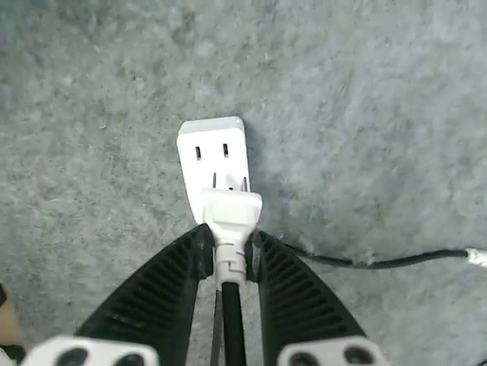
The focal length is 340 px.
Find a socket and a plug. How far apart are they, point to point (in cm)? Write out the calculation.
Socket: pixel (211, 149), depth: about 15.1 cm
Plug: pixel (230, 210), depth: about 13.2 cm
Offset across the image: about 2.7 cm
Depth offset = 15.1 - 13.2 = 1.9 cm
Total distance = sqrt(offset across the image^2 + depth offset^2) = sqrt(2.7^2 + 1.9^2) = 3.3 cm
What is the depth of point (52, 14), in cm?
14.4
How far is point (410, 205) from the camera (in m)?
0.191
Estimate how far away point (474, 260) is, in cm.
19.8
